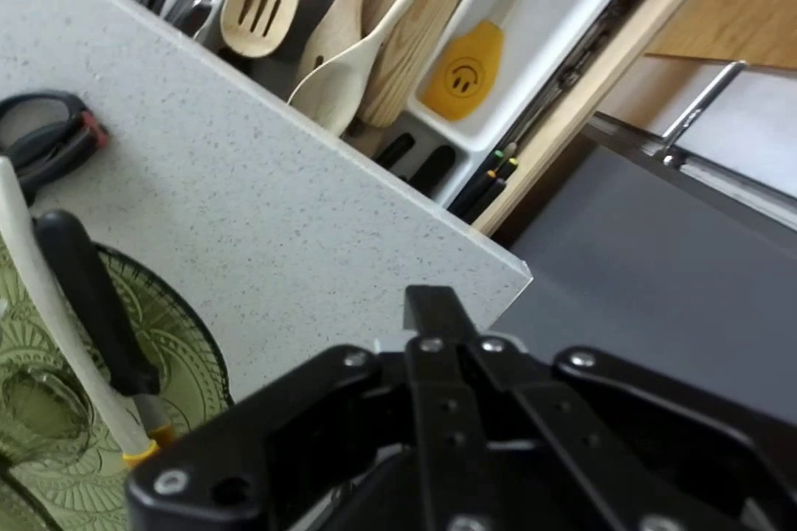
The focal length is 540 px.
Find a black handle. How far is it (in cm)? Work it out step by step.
Location: (70, 251)
Edges: (49, 212), (143, 393)
Size in the image = √((143 - 49)² + (393 - 212)²) = 204 px
True size ≈ 13.2 cm
Depth = focal length · true size / size in the image = 540 · 13.2 / 204 = 34.9 cm
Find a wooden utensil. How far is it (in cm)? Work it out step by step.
Location: (336, 35)
Edges: (312, 32), (341, 52)
Size in the image = √((341 - 312)² + (52 - 32)²) = 35 px
True size ≈ 3.2 cm
Depth = focal length · true size / size in the image = 540 · 3.2 / 35 = 49.4 cm
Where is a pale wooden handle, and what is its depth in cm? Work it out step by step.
Location: (411, 43)
Edges: (384, 47), (423, 67)
Size in the image = √((423 - 384)² + (67 - 47)²) = 44 px
True size ≈ 3.9 cm
Depth = focal length · true size / size in the image = 540 · 3.9 / 44 = 47.9 cm
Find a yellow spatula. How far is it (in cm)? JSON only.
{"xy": [470, 57], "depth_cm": 50.5}
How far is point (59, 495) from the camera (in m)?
0.433
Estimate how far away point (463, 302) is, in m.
0.455
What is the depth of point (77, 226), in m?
0.326
